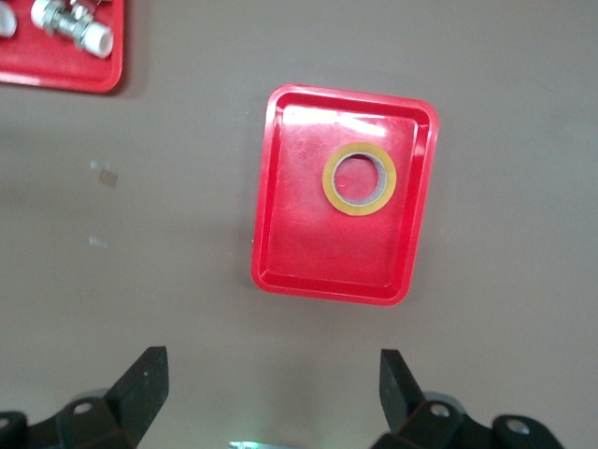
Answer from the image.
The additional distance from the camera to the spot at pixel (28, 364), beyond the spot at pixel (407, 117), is 9.6 cm.
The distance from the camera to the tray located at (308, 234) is 61.5 cm.
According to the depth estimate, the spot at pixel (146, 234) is 61.9 cm from the camera.
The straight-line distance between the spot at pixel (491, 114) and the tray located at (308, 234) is 35.1 cm.
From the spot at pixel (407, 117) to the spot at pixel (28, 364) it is 80.7 cm.
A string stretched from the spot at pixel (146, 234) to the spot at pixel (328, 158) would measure 33.6 cm.
